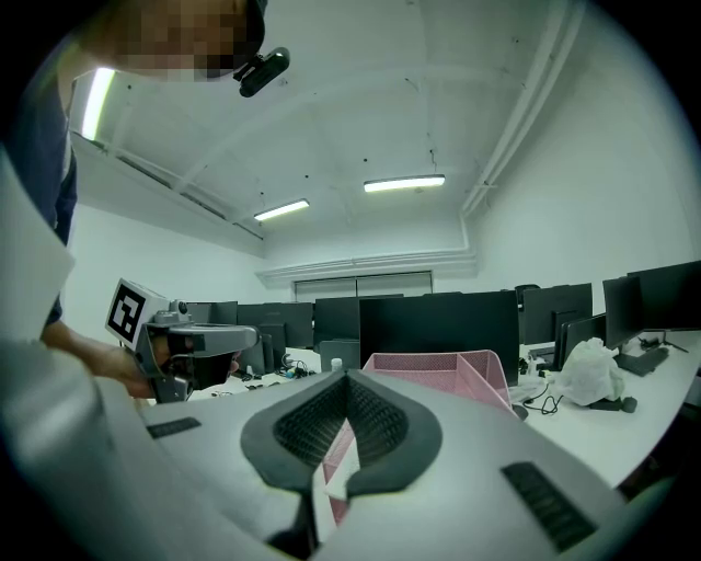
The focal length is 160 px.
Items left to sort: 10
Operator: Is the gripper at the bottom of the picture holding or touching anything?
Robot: Possibly a white item between its jaws, but it's unclear
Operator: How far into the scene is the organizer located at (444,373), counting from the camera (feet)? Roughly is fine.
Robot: Roughly 1 ft.
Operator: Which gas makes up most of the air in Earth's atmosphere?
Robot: Nitrogen
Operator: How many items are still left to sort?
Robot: 10 items
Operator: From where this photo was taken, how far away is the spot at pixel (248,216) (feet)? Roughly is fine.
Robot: Roughly 11 ft.
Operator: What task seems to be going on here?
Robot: Probably handling items at a pink mesh organizer
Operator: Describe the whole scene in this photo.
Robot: This is a wide-angle view of a white office with long desks, many black monitors and bright ceiling lights. A pink mesh organizer sits just beyond the dark gripper jaws in the foreground. On the left, a person holds another gripper device with a black and white square marker on it, and a white plastic bag lies on the desk to the right.
